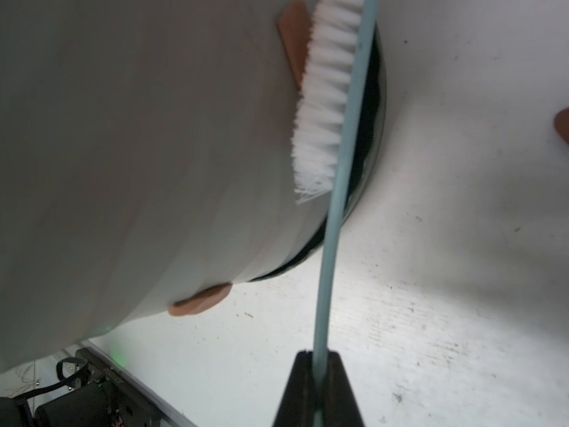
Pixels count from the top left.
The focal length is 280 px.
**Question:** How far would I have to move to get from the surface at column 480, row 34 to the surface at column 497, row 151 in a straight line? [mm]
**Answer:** 54 millimeters

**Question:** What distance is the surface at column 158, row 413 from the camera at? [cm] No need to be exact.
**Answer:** 30 centimeters from the camera.

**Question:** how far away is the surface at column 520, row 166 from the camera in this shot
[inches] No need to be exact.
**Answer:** About 5 inches.

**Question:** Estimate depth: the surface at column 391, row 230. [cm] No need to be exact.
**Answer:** 16 centimeters, roughly.

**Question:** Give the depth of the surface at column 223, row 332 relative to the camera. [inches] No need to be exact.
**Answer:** Close to 10 inches.

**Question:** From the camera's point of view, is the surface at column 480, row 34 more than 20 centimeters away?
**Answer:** No

